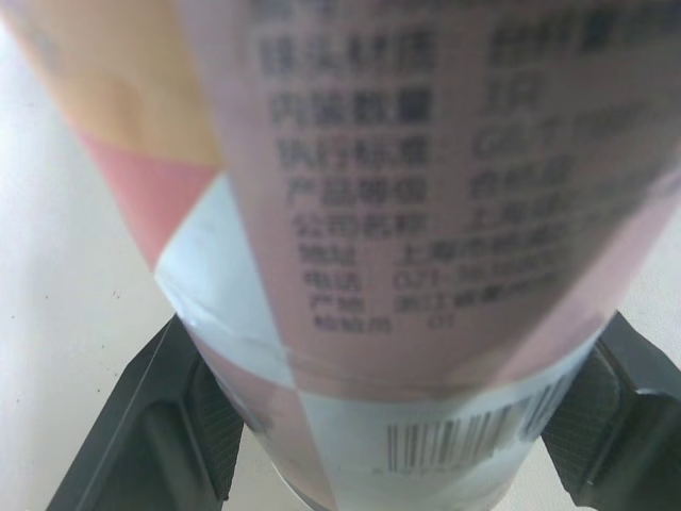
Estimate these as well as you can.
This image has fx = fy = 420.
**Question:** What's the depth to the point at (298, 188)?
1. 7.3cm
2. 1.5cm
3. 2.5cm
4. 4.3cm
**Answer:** 4

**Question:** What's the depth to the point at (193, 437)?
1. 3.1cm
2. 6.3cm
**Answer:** 2

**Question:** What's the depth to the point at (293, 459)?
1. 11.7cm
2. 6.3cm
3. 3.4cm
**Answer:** 2

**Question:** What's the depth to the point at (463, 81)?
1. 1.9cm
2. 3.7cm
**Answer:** 2

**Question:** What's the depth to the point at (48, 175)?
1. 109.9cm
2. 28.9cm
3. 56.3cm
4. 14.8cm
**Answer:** 4

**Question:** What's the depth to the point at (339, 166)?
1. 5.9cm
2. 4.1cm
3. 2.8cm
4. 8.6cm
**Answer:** 2

